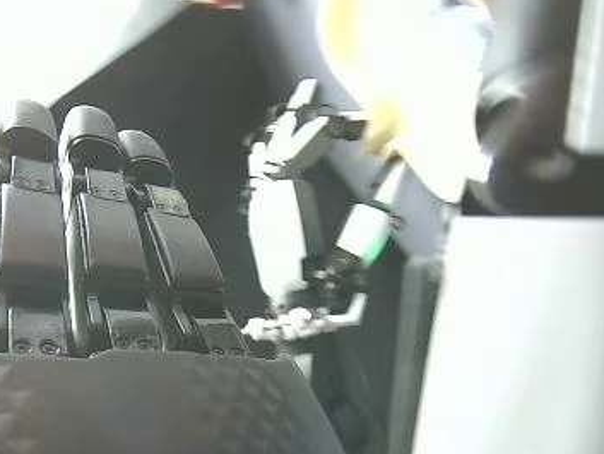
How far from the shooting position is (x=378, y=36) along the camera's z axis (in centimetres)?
46.3

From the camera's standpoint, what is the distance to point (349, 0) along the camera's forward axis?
1.543ft

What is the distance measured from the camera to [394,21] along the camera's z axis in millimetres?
435

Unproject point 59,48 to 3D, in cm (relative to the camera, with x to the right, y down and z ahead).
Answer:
(-28.6, -21.2, 64.6)

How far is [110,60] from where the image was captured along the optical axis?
2.297 ft

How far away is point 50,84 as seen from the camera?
66.8 cm

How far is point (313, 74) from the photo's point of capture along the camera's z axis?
69.6 cm

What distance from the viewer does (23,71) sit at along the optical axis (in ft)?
2.08

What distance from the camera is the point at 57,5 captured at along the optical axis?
0.61 metres

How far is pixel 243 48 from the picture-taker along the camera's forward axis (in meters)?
0.82
